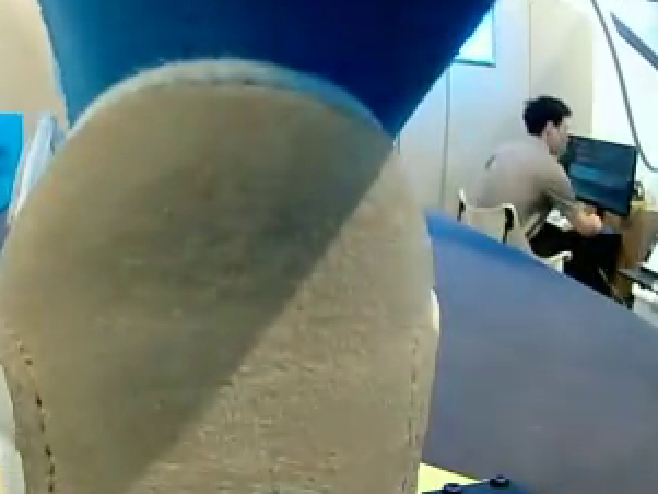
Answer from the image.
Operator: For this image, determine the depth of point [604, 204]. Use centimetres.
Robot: Close to 216.6 cm.
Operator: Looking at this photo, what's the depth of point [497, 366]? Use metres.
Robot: It's 0.248 m away.
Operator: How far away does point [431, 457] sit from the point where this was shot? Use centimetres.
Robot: 16.7 cm.
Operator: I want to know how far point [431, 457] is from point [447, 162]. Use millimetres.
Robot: Around 2266 mm, point to point.
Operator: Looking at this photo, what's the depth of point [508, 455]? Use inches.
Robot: About 6.8 in from the camera.
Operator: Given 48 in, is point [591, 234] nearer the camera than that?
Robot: No
